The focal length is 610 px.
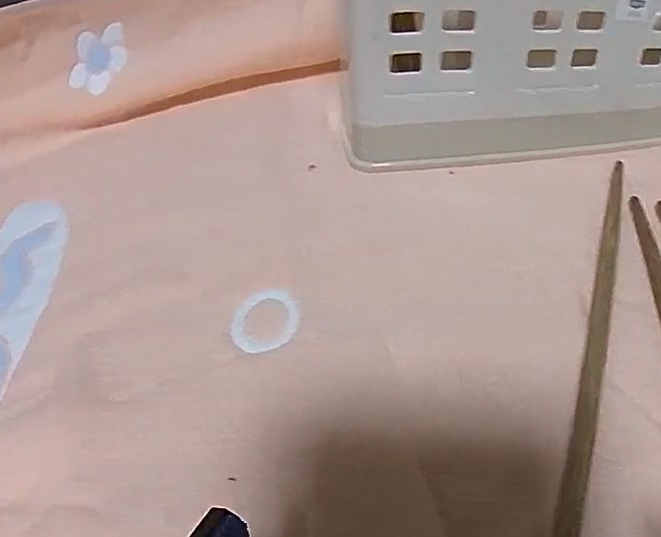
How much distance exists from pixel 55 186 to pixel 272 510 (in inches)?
9.39

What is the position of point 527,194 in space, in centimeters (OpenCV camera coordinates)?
(8.6, -3.4, 26.1)

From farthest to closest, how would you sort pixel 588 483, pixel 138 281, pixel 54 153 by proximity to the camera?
pixel 54 153 > pixel 138 281 > pixel 588 483

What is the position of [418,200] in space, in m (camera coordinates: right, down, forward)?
(0.038, -0.030, 0.264)

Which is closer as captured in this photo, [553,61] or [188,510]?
[188,510]

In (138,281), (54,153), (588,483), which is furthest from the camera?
(54,153)

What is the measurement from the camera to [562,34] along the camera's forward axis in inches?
9.62

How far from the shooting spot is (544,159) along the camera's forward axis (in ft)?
0.927

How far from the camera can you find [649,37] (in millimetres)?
249

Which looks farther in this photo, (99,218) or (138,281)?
(99,218)

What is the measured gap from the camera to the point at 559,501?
0.150 m

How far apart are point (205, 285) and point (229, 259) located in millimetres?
17

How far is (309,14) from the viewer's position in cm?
35.8

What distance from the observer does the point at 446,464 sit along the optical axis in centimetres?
16.6

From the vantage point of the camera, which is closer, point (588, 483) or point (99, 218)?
point (588, 483)

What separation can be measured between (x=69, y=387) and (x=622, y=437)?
190 millimetres

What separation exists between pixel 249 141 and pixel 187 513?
8.17 inches

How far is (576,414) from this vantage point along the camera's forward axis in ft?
0.562

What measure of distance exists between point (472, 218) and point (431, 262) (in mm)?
33

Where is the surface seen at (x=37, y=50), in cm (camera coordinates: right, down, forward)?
(-19.9, -14.3, 35.0)

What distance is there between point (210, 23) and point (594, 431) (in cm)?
31.9

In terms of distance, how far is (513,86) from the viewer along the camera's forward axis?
0.261 metres

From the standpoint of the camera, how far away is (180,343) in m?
0.216
